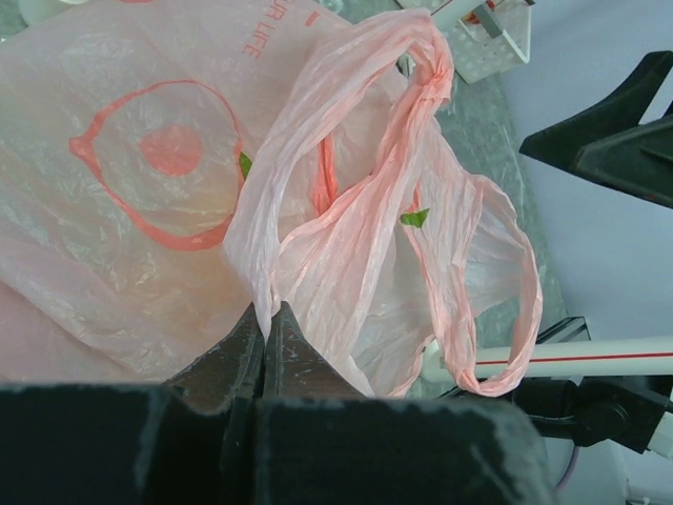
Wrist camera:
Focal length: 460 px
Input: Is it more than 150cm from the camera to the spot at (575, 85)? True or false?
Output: False.
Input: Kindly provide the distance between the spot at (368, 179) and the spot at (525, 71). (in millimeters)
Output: 730mm.
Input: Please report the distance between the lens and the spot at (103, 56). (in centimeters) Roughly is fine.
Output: 21cm.
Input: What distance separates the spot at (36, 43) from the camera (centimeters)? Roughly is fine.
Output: 20cm.
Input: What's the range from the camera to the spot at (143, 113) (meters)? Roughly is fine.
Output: 0.21m.
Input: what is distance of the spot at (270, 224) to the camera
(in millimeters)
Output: 125mm.
